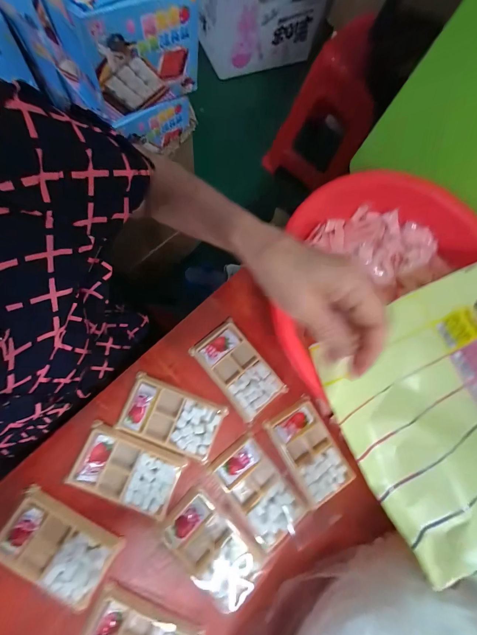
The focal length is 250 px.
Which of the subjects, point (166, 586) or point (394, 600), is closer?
point (394, 600)

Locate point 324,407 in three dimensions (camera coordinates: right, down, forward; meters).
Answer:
(0.130, 0.136, 0.383)

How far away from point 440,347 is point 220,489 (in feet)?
1.082

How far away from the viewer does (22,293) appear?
0.205m

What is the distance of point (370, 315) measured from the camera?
6.50 inches

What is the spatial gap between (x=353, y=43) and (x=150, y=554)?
1.209 m

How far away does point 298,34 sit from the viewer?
0.994 meters

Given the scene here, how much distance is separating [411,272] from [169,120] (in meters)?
0.493

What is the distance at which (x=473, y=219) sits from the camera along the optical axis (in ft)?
1.046

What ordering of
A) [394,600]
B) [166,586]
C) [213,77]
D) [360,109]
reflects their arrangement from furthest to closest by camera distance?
1. [213,77]
2. [360,109]
3. [166,586]
4. [394,600]

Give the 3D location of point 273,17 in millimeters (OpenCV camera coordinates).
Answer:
(125, -1088, 916)

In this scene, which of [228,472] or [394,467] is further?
[228,472]

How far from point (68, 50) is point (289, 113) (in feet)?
2.607

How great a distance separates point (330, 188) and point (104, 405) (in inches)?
16.16

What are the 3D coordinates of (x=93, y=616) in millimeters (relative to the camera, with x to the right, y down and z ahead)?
(-170, 349, 295)

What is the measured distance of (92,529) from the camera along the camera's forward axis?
0.311 metres

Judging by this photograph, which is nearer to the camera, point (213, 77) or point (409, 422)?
point (409, 422)

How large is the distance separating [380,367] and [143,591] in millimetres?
402

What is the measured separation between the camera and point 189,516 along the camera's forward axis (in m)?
0.326

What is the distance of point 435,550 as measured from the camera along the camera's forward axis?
0.230 m

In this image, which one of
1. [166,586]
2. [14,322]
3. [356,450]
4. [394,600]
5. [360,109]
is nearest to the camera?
[14,322]

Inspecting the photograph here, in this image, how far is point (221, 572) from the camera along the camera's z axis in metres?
0.318

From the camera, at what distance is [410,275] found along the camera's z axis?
1.176 ft
